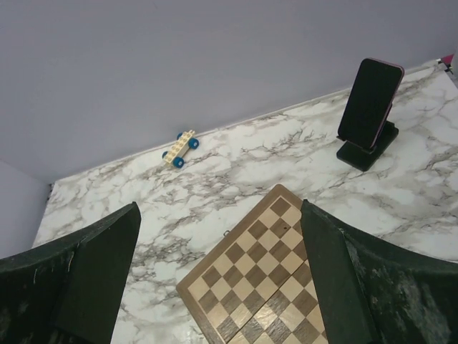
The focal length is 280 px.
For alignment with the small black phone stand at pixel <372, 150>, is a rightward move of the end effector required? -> yes
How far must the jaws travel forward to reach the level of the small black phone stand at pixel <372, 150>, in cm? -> 27.4 centimeters
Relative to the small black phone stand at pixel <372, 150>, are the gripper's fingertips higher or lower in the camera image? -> lower
